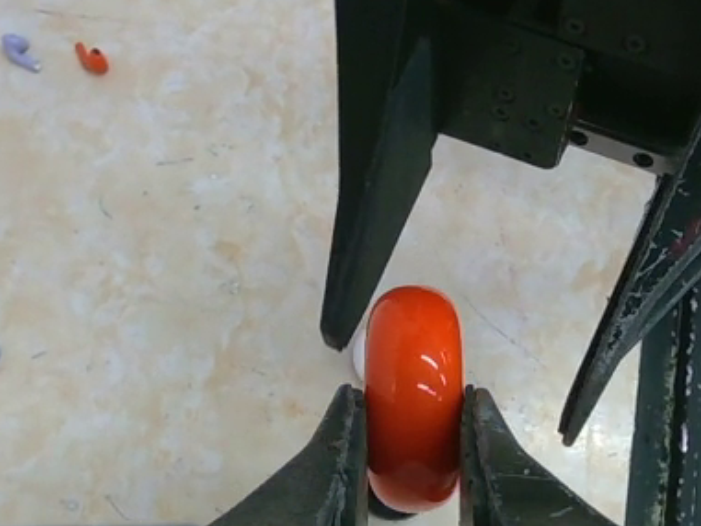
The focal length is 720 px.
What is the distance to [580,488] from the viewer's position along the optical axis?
410 millimetres

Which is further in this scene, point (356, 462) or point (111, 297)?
point (111, 297)

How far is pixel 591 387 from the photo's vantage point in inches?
6.51

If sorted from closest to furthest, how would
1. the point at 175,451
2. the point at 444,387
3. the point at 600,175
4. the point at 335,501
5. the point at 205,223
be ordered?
the point at 335,501, the point at 444,387, the point at 175,451, the point at 205,223, the point at 600,175

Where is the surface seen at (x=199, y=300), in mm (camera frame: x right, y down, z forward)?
(-93, 24, 455)

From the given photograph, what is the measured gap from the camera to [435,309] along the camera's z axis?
0.147 m

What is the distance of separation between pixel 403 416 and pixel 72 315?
360 mm

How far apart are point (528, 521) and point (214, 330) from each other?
0.383 meters

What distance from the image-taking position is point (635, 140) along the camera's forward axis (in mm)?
200

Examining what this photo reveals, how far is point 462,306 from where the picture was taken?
461mm

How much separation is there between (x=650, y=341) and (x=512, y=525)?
42.2cm

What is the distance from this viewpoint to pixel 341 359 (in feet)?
1.447

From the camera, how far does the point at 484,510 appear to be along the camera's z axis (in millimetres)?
86

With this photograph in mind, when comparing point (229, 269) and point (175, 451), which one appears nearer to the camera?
point (175, 451)

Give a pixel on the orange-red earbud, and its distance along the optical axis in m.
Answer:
(91,57), 0.524 m

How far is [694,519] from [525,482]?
1.249ft

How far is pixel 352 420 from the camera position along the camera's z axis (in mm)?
124

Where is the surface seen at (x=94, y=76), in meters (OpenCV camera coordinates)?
(-0.178, -0.130, 0.530)
